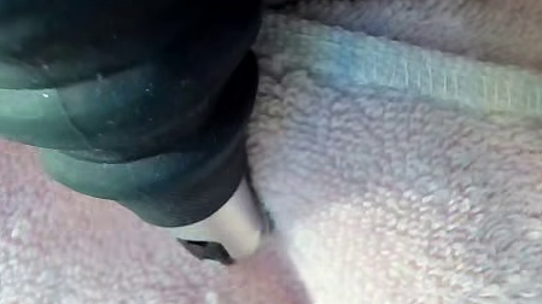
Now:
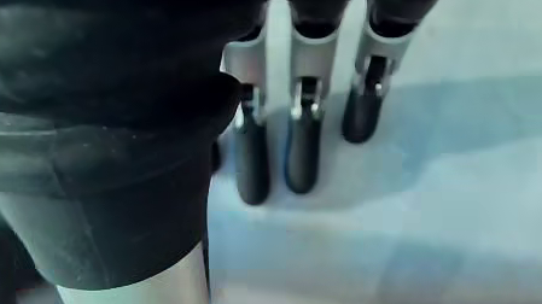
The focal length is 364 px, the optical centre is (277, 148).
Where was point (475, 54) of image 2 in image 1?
out of view
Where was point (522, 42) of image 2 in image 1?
out of view
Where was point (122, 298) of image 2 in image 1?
moved
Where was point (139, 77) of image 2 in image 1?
on the gripper
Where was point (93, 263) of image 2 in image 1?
on the gripper
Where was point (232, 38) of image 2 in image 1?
on the gripper
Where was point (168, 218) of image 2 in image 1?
on the gripper
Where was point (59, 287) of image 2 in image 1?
on the gripper
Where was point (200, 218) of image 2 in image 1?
on the gripper
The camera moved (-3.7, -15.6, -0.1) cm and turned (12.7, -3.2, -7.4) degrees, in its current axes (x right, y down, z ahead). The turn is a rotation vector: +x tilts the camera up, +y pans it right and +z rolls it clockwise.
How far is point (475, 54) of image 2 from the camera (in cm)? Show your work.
In image 1: out of view, so can't triangulate
Depth ≈ 13.1 cm
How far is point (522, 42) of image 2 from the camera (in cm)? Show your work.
In image 1: out of view, so can't triangulate
Depth ≈ 13.2 cm
